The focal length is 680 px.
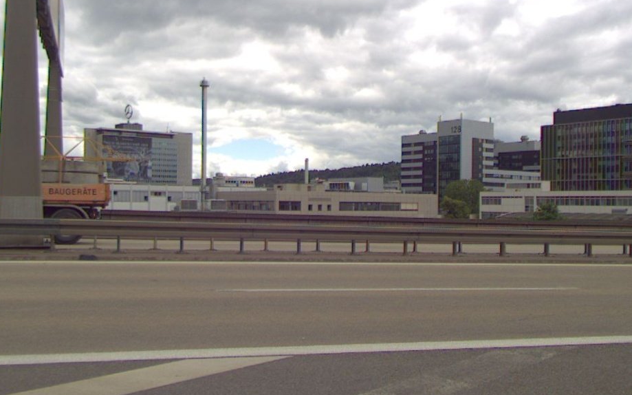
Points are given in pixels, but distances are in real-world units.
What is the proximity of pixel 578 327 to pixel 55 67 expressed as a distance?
25.3 meters

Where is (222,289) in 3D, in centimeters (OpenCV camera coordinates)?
(-136, 127, 972)

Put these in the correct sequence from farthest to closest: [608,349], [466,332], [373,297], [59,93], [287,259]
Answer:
[59,93] → [287,259] → [373,297] → [466,332] → [608,349]

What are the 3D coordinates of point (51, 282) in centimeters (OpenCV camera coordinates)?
(-386, 119, 968)

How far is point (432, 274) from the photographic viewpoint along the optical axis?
12263 mm

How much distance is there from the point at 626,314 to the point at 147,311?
19.8 ft

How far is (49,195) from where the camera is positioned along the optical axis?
20075 millimetres

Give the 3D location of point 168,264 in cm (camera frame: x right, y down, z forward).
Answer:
(-270, 118, 1224)

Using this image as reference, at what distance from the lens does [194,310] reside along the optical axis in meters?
8.09

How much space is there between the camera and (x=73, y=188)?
20425 mm

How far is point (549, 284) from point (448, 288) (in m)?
2.02

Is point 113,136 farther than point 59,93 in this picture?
No

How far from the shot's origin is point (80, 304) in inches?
322

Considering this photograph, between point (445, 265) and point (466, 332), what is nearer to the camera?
point (466, 332)

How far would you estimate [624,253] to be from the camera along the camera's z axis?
57.0 ft

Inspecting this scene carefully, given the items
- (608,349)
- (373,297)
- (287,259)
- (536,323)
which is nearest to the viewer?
(608,349)

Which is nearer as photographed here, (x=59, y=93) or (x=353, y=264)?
(x=353, y=264)

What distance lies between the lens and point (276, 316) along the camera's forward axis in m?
7.95

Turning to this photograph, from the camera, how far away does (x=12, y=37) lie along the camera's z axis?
14.1m

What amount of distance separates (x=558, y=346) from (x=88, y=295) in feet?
18.6

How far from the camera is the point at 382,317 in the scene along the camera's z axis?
26.6 ft

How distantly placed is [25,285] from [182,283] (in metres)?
2.21

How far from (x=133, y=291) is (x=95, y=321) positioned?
6.59 ft
